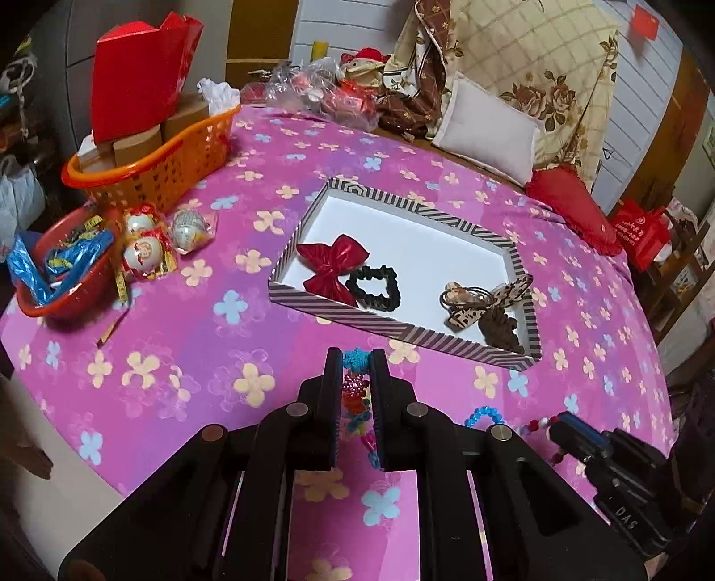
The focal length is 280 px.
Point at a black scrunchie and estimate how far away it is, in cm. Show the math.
Position in the image: (388, 303)
Edges: (348, 289), (397, 288)
Span in pixels = √((397 − 348)² + (289 − 288)²) = 49 px
Real span ≈ 5.8 cm
Distance = focal length × real span ÷ span in pixels = 280 × 5.8 ÷ 49 = 33.1 cm
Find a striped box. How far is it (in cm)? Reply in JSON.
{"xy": [286, 295], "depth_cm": 27.3}
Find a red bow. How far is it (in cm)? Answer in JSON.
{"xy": [334, 261], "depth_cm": 31.6}
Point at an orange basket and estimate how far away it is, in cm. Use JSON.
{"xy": [162, 176], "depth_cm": 28.9}
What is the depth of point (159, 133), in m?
0.263
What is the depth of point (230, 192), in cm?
39.8
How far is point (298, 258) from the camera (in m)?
0.332
